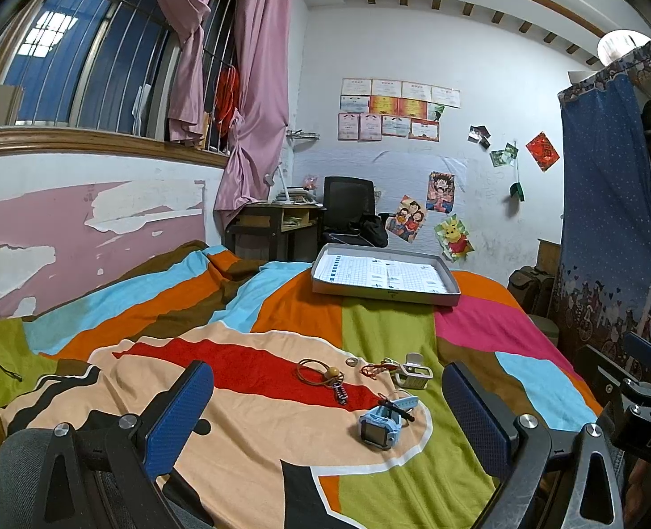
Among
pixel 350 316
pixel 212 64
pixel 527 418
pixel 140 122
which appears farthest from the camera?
pixel 212 64

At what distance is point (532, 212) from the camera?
2.08 m

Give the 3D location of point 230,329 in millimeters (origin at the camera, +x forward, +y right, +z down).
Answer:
(536, -197, 131)

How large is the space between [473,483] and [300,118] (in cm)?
285.6

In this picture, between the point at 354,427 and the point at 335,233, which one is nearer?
the point at 354,427

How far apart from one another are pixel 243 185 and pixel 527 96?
2873 mm

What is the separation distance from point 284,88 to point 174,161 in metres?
1.22

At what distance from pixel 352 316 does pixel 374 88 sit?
2507 millimetres

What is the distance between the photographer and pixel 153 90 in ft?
2.90

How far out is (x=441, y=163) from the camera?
7.357 ft

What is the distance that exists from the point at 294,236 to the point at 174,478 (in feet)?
8.11

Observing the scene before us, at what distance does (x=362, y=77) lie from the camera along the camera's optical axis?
224.0cm

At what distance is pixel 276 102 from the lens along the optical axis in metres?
1.78

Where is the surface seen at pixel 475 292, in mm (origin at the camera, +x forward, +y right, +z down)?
(653, 398, 70)

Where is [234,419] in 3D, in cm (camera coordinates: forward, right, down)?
(28.5, -11.3, 18.7)

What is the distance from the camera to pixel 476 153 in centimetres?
213.6

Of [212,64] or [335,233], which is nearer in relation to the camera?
[212,64]

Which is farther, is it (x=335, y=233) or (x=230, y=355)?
(x=335, y=233)

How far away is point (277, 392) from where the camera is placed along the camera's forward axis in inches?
14.08

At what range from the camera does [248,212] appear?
149.1cm

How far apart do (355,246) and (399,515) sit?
710 mm

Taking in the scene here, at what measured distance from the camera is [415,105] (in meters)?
2.19

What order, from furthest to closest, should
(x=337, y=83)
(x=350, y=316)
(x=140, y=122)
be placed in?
(x=337, y=83) → (x=140, y=122) → (x=350, y=316)
